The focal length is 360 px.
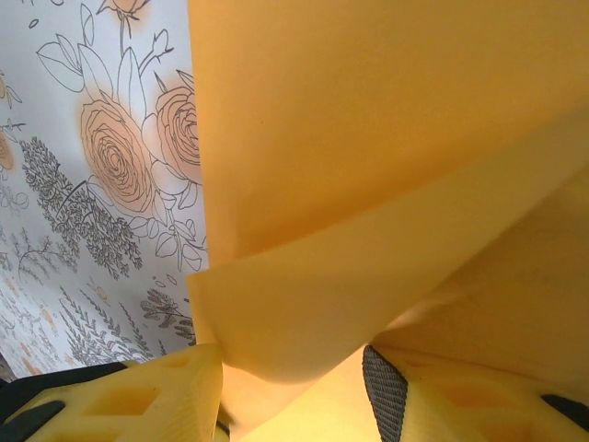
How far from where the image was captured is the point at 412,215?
0.207 feet

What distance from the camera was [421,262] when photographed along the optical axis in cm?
6.6

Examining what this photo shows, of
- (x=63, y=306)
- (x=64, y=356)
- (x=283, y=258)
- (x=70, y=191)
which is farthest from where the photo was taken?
(x=64, y=356)

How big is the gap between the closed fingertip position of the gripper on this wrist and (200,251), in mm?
46

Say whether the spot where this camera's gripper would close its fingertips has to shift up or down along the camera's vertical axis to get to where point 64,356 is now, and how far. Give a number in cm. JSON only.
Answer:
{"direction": "down", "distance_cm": 7.6}

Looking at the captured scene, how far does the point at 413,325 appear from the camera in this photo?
8.0cm

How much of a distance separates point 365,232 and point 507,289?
27 mm

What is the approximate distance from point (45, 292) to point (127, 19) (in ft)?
0.72

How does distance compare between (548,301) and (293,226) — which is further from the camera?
(293,226)

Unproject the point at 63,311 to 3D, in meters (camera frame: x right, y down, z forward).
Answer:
(-0.155, 0.060, 0.236)

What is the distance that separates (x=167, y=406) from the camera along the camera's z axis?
6.1 cm

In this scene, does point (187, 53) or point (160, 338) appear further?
point (160, 338)

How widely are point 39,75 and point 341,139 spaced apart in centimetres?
12.0

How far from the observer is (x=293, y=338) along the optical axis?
8.5 centimetres

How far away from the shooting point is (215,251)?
0.354ft

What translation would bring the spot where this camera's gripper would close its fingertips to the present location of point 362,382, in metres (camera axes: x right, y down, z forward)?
(0.016, 0.007, 0.001)

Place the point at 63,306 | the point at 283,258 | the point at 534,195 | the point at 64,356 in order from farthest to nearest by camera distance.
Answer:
the point at 64,356 > the point at 63,306 > the point at 283,258 > the point at 534,195

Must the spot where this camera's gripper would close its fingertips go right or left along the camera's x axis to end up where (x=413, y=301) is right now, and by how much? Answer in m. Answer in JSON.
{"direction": "right", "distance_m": 0.023}

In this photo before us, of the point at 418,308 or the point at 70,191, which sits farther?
the point at 70,191

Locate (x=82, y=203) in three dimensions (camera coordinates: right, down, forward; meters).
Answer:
(-0.090, -0.007, 0.149)

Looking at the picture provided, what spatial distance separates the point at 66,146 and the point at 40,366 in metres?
0.35

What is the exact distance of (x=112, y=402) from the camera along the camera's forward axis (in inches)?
2.62

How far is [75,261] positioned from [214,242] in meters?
0.12

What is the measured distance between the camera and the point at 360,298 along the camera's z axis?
0.07 metres

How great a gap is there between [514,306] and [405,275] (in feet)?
0.07

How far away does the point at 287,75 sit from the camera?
0.07 meters

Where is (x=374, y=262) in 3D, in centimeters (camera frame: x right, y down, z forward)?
(1.5, 0.8, 6.9)
